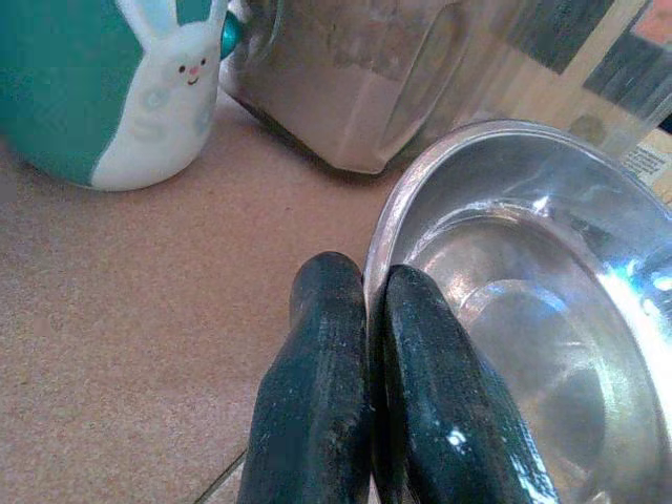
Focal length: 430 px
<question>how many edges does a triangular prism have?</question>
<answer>A triangular prism has nine edges.</answer>
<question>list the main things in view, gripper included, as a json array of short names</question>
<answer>["black gripper fingers", "shiny metal bowl", "green cup with white rabbit", "clear container", "tan surface"]</answer>
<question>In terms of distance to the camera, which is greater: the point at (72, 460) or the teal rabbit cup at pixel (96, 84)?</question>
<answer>The teal rabbit cup at pixel (96, 84).</answer>
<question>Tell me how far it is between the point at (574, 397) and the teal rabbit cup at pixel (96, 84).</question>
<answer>196 mm.</answer>
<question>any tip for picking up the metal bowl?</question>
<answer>Pinch it firmly by the rim and keep it level as you lift so it doesn't tilt or slip.</answer>
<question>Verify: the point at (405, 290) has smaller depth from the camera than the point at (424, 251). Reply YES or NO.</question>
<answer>YES.</answer>
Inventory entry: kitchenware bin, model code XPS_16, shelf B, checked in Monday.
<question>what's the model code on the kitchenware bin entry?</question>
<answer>XPS_16</answer>
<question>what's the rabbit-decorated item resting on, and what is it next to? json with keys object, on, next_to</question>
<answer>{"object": "rabbit-decorated item", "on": "tan surface", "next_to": "clear container"}</answer>
